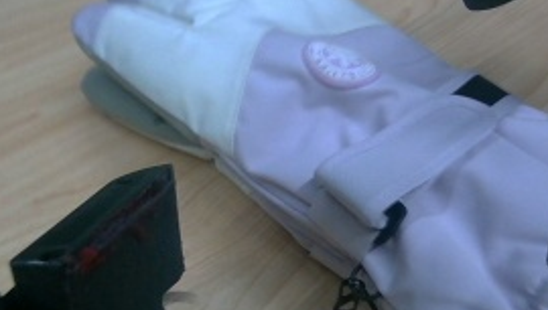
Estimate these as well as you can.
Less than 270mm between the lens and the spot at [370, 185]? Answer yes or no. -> yes
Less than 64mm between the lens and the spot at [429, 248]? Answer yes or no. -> no
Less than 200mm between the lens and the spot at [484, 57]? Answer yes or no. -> no
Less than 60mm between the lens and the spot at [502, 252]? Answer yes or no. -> no
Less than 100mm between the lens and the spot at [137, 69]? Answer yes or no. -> no
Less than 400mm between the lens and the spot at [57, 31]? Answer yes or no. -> yes
